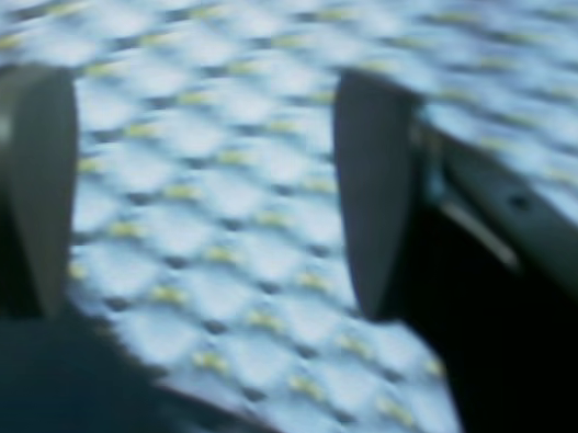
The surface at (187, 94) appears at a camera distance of 24.3 centimeters.
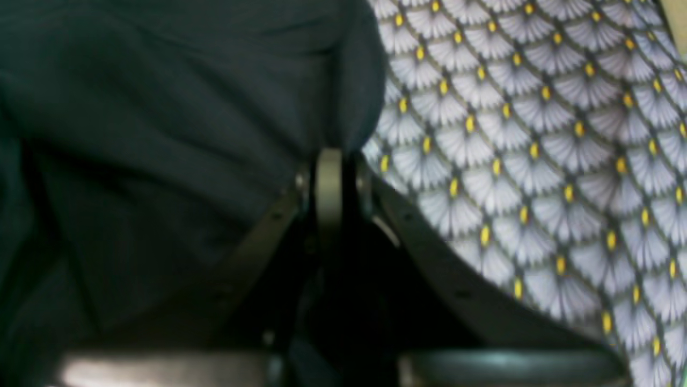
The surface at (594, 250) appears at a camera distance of 15.2 centimeters.
